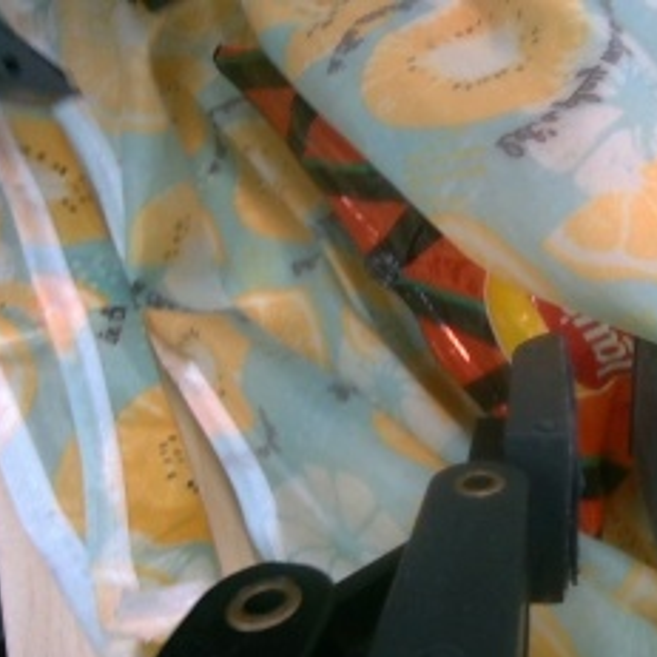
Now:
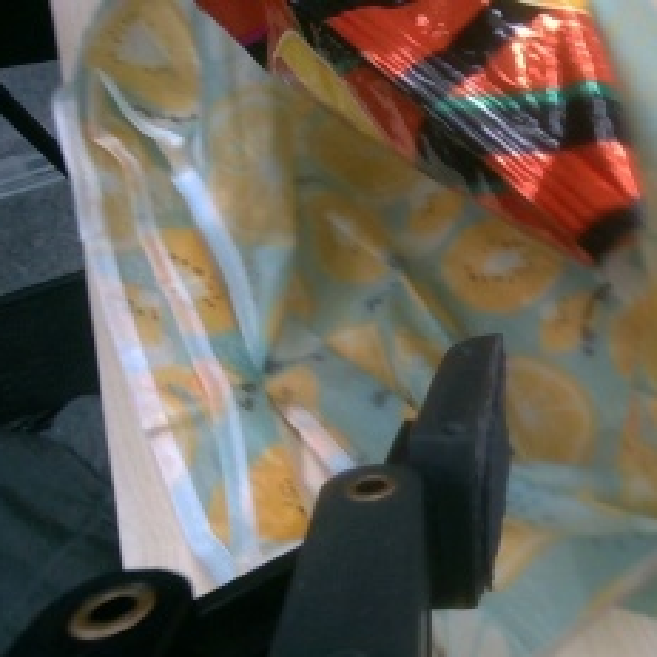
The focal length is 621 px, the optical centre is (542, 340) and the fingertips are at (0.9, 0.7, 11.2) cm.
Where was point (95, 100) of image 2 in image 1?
out of view
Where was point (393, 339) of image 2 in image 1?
[341, 321]
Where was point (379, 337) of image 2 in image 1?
[313, 311]
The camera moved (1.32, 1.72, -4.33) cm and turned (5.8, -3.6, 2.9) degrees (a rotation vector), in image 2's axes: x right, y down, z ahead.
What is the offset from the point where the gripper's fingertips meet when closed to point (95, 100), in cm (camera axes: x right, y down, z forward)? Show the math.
Same point in image 1: out of view, so can't triangulate
Estimated depth ≈ 24.7 cm
Right of the camera ≈ -18.0 cm
Down from the camera ≈ -9.7 cm
From the fingertips = (right, down, depth) - fingertips = (-18.0, -9.7, 24.7) - (0.9, 0.7, 11.2) = (-18.9, -10.4, 13.5) cm
Between the fingers? no
